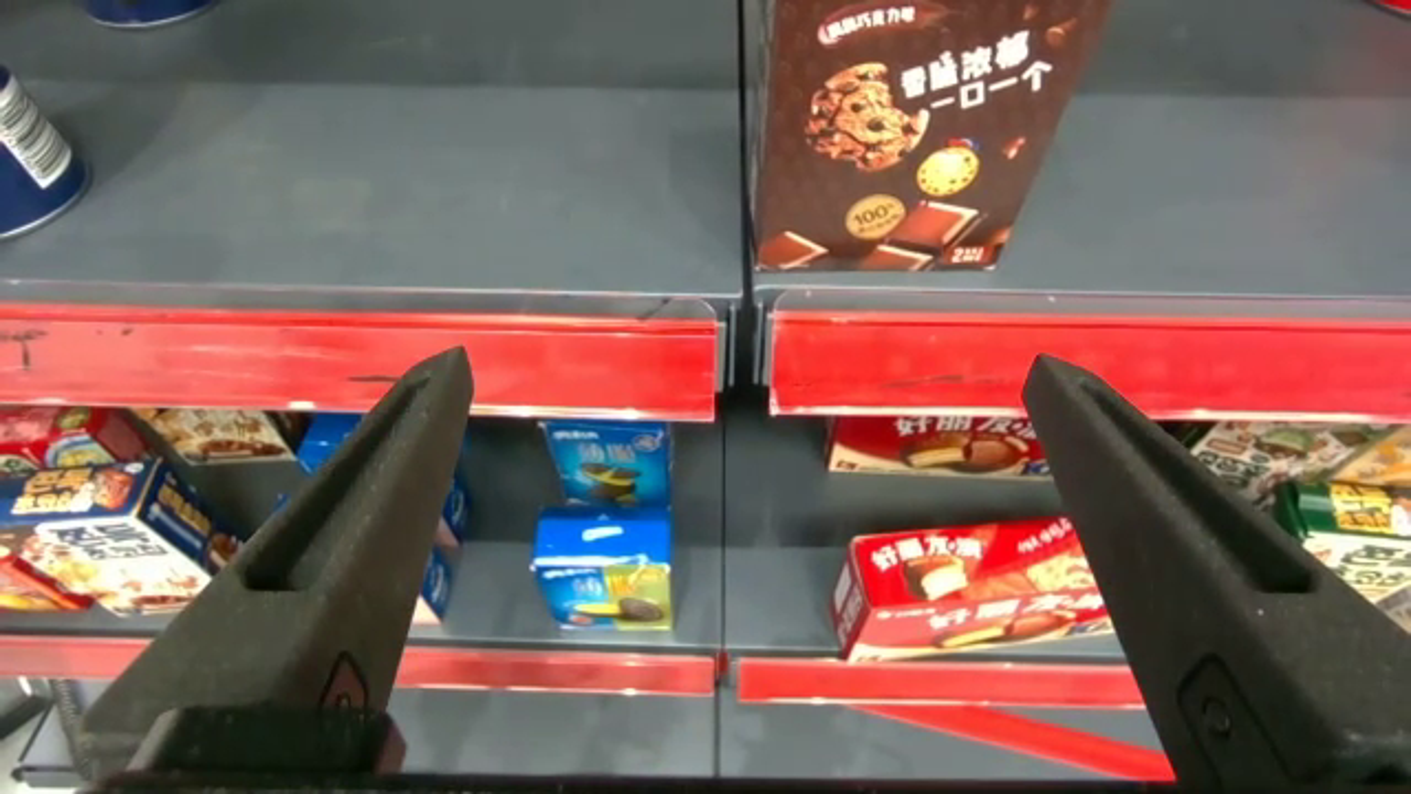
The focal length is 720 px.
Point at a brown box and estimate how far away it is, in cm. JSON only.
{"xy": [913, 91], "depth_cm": 20.3}
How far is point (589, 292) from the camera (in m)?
0.262
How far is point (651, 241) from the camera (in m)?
0.277
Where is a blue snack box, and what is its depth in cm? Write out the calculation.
Location: (600, 565)
Opposite edges: (532, 569), (669, 569)
Span in pixels = 669 − 532 = 137 px
True span ≈ 9.5 cm
Distance = focal length × true span ÷ span in pixels = 720 × 9.5 ÷ 137 = 49.9 cm
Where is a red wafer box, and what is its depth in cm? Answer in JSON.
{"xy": [953, 587], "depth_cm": 49.3}
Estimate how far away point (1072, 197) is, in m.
0.284
